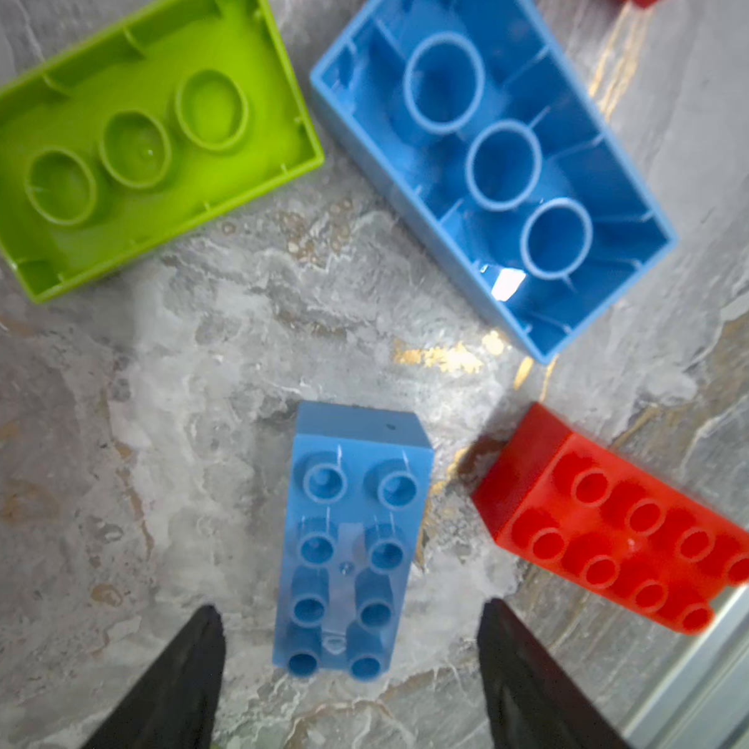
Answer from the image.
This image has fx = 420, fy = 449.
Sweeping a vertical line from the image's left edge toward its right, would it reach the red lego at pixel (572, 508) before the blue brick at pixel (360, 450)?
No.
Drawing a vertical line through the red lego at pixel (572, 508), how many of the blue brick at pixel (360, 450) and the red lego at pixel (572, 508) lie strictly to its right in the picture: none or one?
None.
